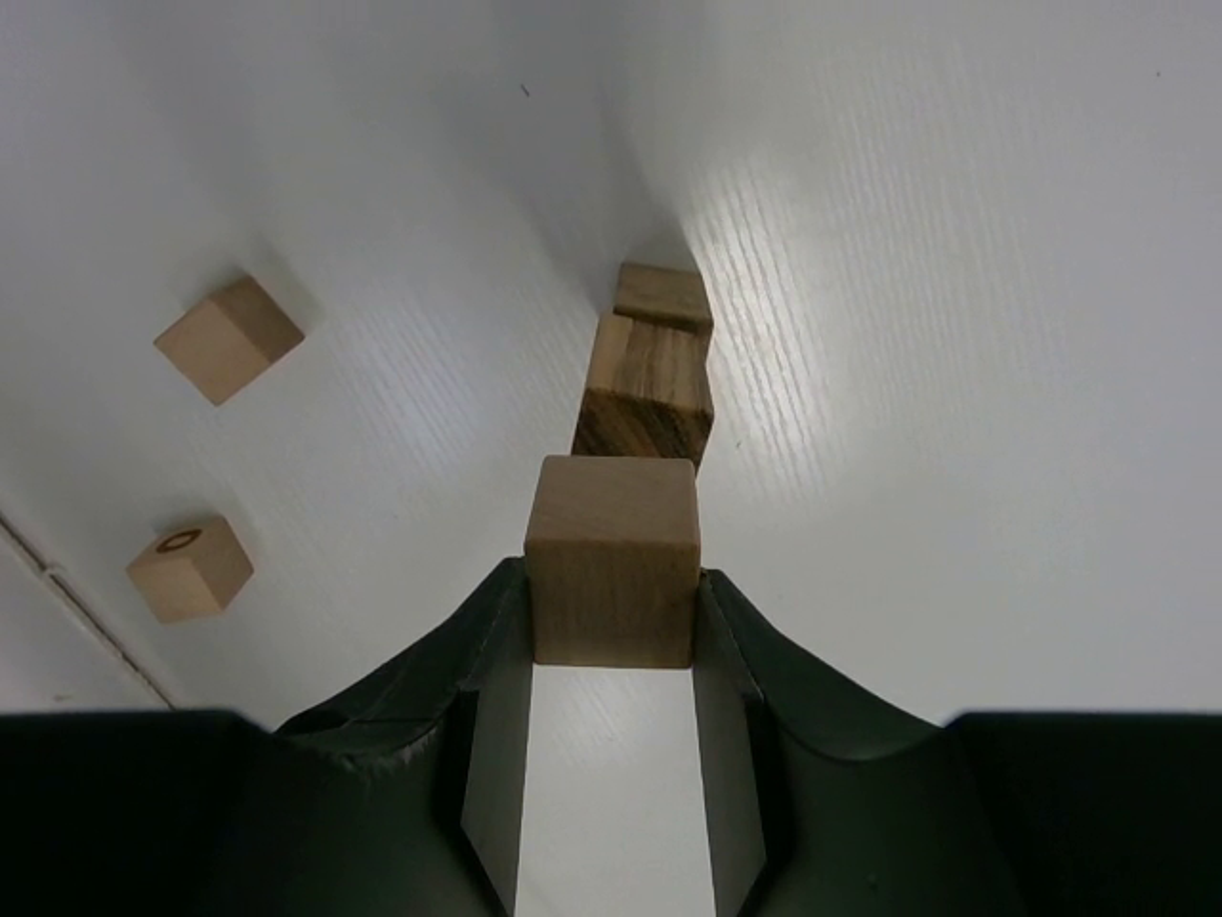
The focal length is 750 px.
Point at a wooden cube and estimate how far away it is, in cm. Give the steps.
Pixel: (669, 297)
Opposite edges: (617, 292), (711, 315)
Span in pixels = sqrt((711 - 617)^2 + (315 - 292)^2) = 97 px
Real span ≈ 3.1 cm
Depth = focal length * real span / span in pixels = 750 * 3.1 / 97 = 24.0 cm
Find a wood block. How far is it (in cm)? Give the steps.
Pixel: (613, 533)
Opposite edges: (610, 665), (615, 458)
Span in pixels = sqrt((615 - 610)^2 + (665 - 458)^2) = 207 px
Real span ≈ 3.9 cm
Depth = focal length * real span / span in pixels = 750 * 3.9 / 207 = 14.1 cm
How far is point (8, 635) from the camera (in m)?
0.35
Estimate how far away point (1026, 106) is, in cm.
24.1
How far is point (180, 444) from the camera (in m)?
0.30
